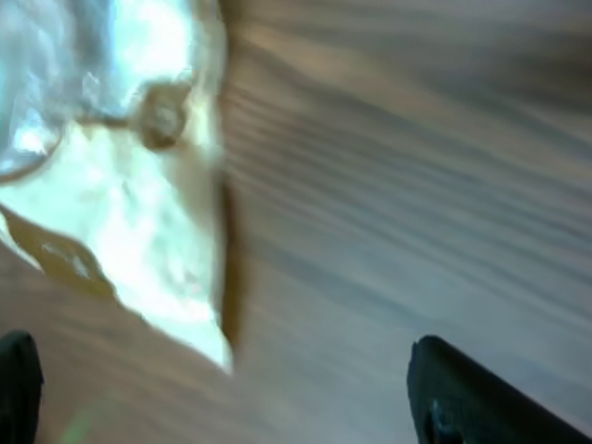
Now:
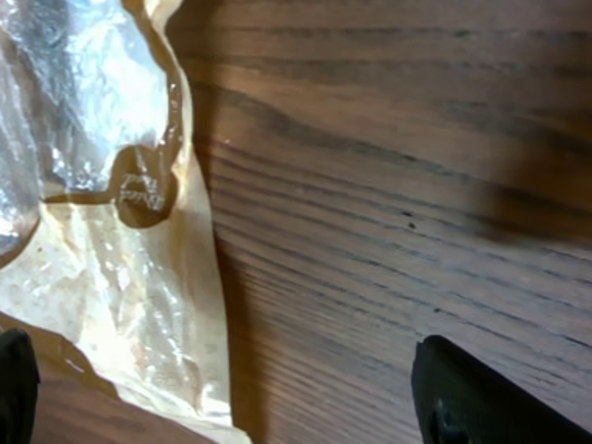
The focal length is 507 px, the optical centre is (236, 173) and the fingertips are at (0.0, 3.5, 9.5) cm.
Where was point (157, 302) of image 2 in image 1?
[165, 217]
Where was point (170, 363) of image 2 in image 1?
[171, 271]
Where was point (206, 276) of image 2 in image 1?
[210, 200]
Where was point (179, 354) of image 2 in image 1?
[180, 262]
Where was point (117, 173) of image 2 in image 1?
[147, 105]
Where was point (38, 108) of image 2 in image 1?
[81, 40]
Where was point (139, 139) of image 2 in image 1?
[168, 78]
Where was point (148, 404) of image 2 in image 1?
[143, 306]
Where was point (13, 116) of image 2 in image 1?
[60, 45]
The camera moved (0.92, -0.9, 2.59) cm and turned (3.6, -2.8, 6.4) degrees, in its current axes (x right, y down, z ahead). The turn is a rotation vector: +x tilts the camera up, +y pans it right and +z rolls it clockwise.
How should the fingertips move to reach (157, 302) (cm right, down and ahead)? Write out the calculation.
Same point in image 1: (165, 217)
Lens distortion: small
Corrected for the turn = (165, 217) rotated by (-3.6, 2.8, -6.4) degrees = (197, 255)
Disparity in y = 255 - 302 = -47 px
Pixels from centre = 255 - 173 = 82 px
Depth = (focal length * move down - pixels from centre * move ahead) / disparity = (507 * (-0.9) - 82 * 2.59) / (-47) = (-456.3 - 212.38) / (-47) = -668.68 / (-47) = 14.2 cm
Right of the camera = (x - centre x) * depth / focal length = (157 - 236) * 14.2 / 507 = -2.2 cm
Down from the camera = (y - centre y) * depth / focal length = (302 - 173) * 14.2 / 507 = 3.6 cm
From the fingertips = (right, down, depth) - fingertips = (-2.2, 3.6, 14.2) - (0.0, 3.5, 9.5) = (-2.2, 0.1, 4.7) cm
If I closed now, would that point be between the fingertips? no
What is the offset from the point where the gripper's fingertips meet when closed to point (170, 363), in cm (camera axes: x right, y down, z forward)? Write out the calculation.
Same point in image 1: (171, 271)
Lens distortion: small
Corrected for the turn = (171, 271) rotated by (-3.6, 2.8, -6.4) degrees = (208, 309)
Disparity in y = 309 - 363 = -54 px
Pixels from centre = 309 - 173 = 136 px
Depth = (focal length * move down - pixels from centre * move ahead) / disparity = (507 * (-0.9) - 136 * 2.59) / (-54) = (-456.3 - 352.24) / (-54) = -808.54 / (-54) = 15.0 cm
Right of the camera = (x - centre x) * depth / focal length = (170 - 236) * 15.0 / 507 = -2.0 cm
Down from the camera = (y - centre y) * depth / focal length = (363 - 173) * 15.0 / 507 = 5.6 cm
From the fingertips = (right, down, depth) - fingertips = (-2.0, 5.6, 15.0) - (0.0, 3.5, 9.5) = (-2.0, 2.1, 5.5) cm
If I closed now, would that point be between the fingertips? no
